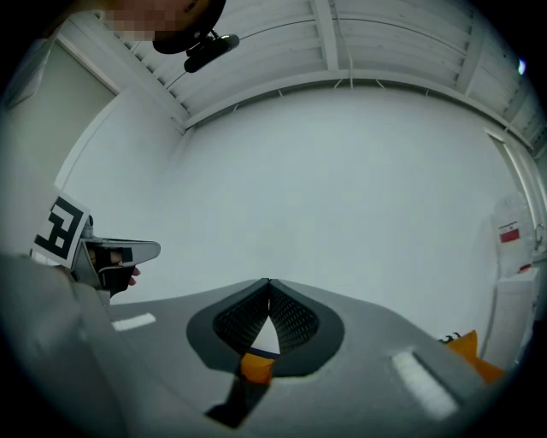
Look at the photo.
Is the spot at pixel (174, 180) less than 52 centimetres from the camera? Reply YES or NO.
NO
does the spot at pixel (204, 129) exceed 60 centimetres in distance from the camera
Reply YES or NO.
YES
The spot at pixel (181, 228) closer than 36 centimetres to the lens? Reply YES or NO.
NO
Could you estimate how far the spot at pixel (317, 189) is from the camera in centimeters? Answer in a sentence.
The camera's distance to the spot at pixel (317, 189) comes out to 65.4 centimetres.
Say the depth of the spot at pixel (388, 192). Use centimeters. Answer in a sentence.
Seen from the camera, the spot at pixel (388, 192) lies at a depth of 52.2 centimetres.
What is the distance between the camera and the spot at pixel (271, 204) in centimeters? Answer in a sentence.
Relative to the camera, the spot at pixel (271, 204) sits at a depth of 71.1 centimetres.
How far is the spot at pixel (218, 150) from where the picture was taken in centimeters? Answer in a sentence.
Measured from the camera, the spot at pixel (218, 150) is 105.5 centimetres away.
